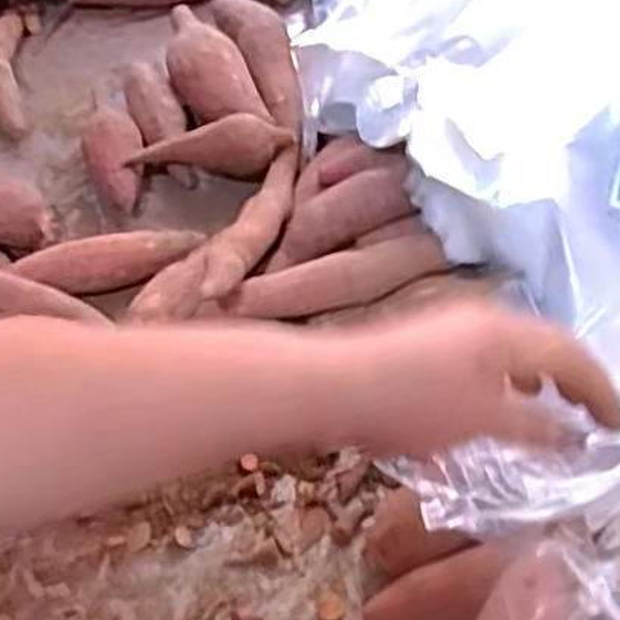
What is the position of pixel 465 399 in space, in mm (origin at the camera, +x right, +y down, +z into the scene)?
(62, 35, 362)

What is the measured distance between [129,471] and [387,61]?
48.5cm

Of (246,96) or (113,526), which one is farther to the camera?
(246,96)

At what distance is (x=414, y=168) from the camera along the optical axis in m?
0.67

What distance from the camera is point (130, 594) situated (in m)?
0.58

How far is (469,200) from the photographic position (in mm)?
654

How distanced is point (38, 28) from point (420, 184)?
46.6 cm

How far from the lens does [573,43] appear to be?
26.94 inches

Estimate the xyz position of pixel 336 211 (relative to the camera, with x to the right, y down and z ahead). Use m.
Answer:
(0.021, -0.073, 0.690)

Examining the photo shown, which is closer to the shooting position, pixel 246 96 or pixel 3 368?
pixel 3 368

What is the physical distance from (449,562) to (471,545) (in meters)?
0.02

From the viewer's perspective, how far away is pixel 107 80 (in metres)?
0.89

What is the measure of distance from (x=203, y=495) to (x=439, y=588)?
170mm

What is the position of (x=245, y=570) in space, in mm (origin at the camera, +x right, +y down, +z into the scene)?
(-41, 167, 594)

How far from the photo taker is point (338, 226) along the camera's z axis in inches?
27.23

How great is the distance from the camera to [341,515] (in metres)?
0.61

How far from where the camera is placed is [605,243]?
2.172 ft

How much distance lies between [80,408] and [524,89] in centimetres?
44.2

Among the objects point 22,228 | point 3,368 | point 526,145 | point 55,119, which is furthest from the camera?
point 55,119

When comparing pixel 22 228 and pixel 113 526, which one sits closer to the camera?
pixel 113 526

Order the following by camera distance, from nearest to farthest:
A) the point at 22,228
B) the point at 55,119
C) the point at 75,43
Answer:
1. the point at 22,228
2. the point at 55,119
3. the point at 75,43

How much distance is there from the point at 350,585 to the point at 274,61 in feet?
1.54

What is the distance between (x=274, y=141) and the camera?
75.9 centimetres
